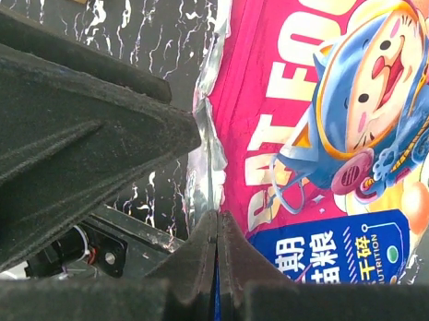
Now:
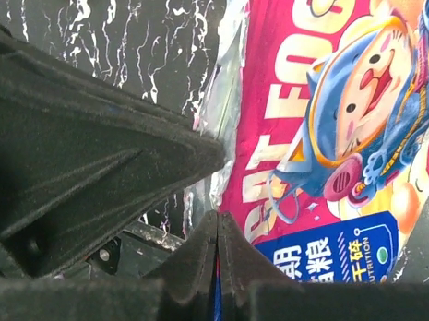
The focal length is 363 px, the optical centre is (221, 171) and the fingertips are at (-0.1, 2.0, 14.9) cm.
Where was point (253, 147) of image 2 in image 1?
[253, 126]
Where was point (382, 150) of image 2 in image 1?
[394, 146]
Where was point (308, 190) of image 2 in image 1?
[315, 181]
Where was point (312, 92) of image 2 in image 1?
[320, 76]
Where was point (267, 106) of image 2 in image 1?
[268, 84]
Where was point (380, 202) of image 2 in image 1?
[390, 199]
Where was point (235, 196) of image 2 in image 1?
[238, 178]
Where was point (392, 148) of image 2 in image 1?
[404, 144]
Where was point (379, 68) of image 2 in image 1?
[390, 56]
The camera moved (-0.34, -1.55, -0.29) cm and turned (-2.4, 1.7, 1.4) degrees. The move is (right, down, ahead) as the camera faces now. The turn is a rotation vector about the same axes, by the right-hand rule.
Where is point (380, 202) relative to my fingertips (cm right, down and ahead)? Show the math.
Same point in image 1: (390, 199)
Lens distortion: small
With the camera's turn undone = (390, 199) rotated by (2.4, -1.7, -1.4) degrees = (377, 180)
Disparity in y = 180 - 202 = -22 px
Pixels from centre = 180 - 171 = 9 px
Depth = (focal length * move down - pixels from centre * move ahead) / disparity = (363 * (-1.55) - 9 * (-0.29)) / (-22) = (-562.65 - (-2.61)) / (-22) = -560.04 / (-22) = 25.5 cm
Right of the camera = (x - centre x) * depth / focal length = (380 - 221) * 25.5 / 363 = 11.2 cm
Down from the camera = (y - centre y) * depth / focal length = (202 - 171) * 25.5 / 363 = 2.2 cm
From the fingertips = (right, down, depth) - fingertips = (11.2, 2.2, 25.5) - (-0.1, 2.0, 14.9) = (11.3, 0.2, 10.6) cm
Would the fingertips close on that exact spot? no
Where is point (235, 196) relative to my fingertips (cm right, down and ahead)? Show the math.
Same point in image 1: (238, 178)
Lens distortion: small
With the camera's turn undone = (238, 178) rotated by (2.4, -1.7, -1.4) degrees = (227, 163)
Disparity in y = 163 - 196 = -33 px
Pixels from centre = 163 - 171 = -8 px
Depth = (focal length * move down - pixels from centre * move ahead) / disparity = (363 * (-1.55) - (-8) * (-0.29)) / (-33) = (-562.65 - 2.32) / (-33) = -564.97 / (-33) = 17.1 cm
Right of the camera = (x - centre x) * depth / focal length = (235 - 221) * 17.1 / 363 = 0.7 cm
Down from the camera = (y - centre y) * depth / focal length = (196 - 171) * 17.1 / 363 = 1.2 cm
From the fingertips = (right, down, depth) - fingertips = (0.7, 1.2, 17.1) - (-0.1, 2.0, 14.9) = (0.8, -0.8, 2.2) cm
Would the fingertips close on that exact spot? no
